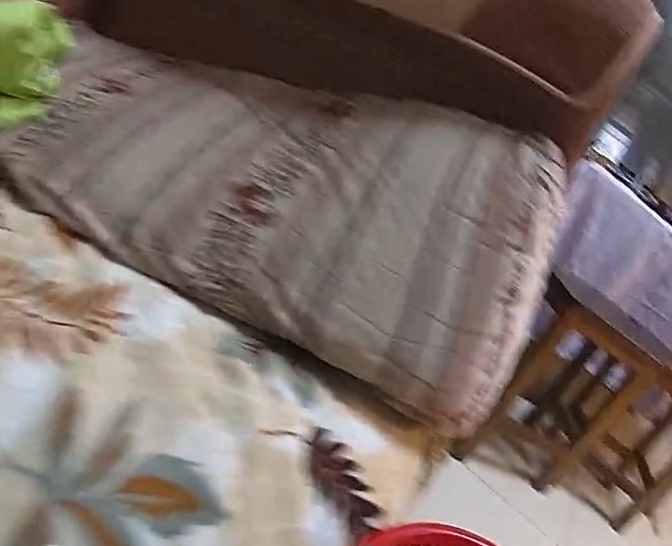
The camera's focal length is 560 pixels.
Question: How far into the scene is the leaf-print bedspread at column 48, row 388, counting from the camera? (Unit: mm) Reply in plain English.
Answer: 325 mm or so.

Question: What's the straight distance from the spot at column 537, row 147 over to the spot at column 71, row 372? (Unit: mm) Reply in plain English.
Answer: My estimate is 490 mm.

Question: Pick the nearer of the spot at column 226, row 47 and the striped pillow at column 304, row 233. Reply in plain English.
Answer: Should be the striped pillow at column 304, row 233.

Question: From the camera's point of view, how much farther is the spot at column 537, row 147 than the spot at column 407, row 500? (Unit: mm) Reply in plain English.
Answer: Close to 120 mm.

